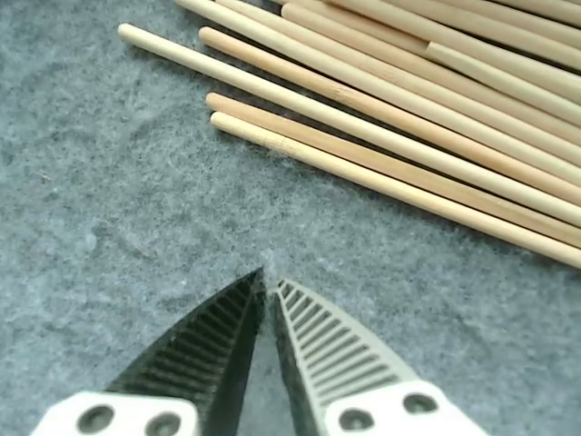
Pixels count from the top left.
[request] Depth to the surface at (x=54, y=282), please. (Unit: centimeters) Just the number.
[reply] 14.3
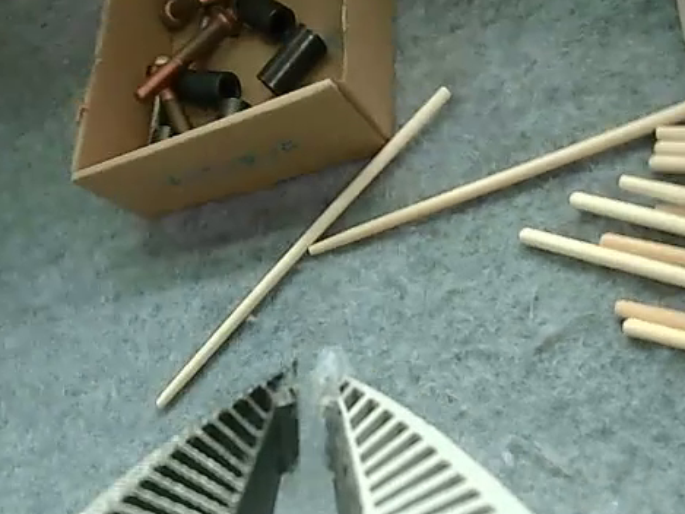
[request] Depth to the surface at (x=412, y=67), please. (Unit: centimeters) Just the number.
[reply] 30.4
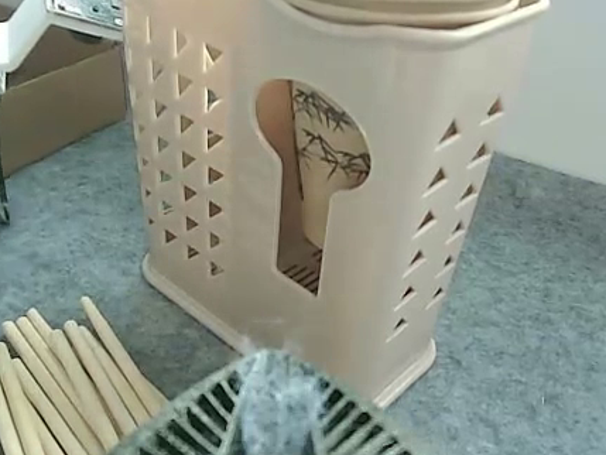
[request] Depth to the surface at (x=424, y=393), please. (Unit: centimeters) Just the number.
[reply] 26.9
